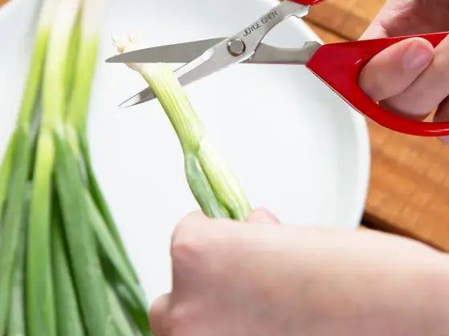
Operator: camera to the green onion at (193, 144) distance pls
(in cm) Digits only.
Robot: 46.8
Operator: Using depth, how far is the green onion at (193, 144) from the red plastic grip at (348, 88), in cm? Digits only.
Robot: 6.8
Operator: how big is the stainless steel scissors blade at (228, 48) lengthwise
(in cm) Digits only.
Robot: 8.0
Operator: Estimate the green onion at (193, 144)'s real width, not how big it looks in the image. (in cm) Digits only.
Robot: 1.1
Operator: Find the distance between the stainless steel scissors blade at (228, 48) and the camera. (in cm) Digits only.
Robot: 45.0
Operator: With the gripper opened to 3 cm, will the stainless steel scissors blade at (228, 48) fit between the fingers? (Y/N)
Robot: Y
